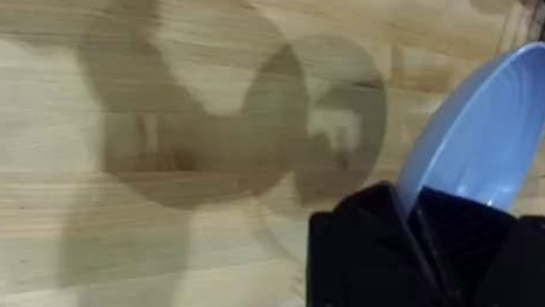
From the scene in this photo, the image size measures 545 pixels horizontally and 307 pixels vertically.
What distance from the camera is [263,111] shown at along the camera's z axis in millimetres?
397

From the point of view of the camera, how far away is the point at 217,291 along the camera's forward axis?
1.325 ft

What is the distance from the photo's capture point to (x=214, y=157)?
0.382m

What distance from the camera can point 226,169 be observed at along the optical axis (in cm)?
38.9

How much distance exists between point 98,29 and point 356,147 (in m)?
0.267

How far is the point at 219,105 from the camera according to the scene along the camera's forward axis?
0.377 meters

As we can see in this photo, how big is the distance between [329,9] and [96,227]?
0.285 m

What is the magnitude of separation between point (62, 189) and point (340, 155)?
0.258 m

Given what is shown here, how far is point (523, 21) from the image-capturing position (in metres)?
0.550

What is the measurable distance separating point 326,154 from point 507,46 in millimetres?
308

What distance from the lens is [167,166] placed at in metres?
0.364

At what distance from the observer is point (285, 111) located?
408mm

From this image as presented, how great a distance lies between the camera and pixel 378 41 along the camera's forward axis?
44.5 centimetres

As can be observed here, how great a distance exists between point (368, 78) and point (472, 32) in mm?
169

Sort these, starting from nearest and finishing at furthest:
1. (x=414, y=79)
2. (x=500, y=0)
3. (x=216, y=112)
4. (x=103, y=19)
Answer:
(x=103, y=19) → (x=216, y=112) → (x=414, y=79) → (x=500, y=0)

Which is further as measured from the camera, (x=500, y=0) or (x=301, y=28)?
(x=500, y=0)

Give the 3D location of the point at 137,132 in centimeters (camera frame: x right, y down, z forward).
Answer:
(-10.8, -1.6, 34.9)

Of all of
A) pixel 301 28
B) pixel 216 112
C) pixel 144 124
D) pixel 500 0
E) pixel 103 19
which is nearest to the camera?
pixel 103 19

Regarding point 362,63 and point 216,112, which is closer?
point 216,112

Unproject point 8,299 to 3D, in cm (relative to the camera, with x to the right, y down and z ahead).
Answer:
(-19.5, 10.9, 32.6)

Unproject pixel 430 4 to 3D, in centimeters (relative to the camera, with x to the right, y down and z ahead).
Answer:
(17.6, -16.6, 47.0)

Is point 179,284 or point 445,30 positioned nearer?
point 179,284

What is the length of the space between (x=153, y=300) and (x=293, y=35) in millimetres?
270
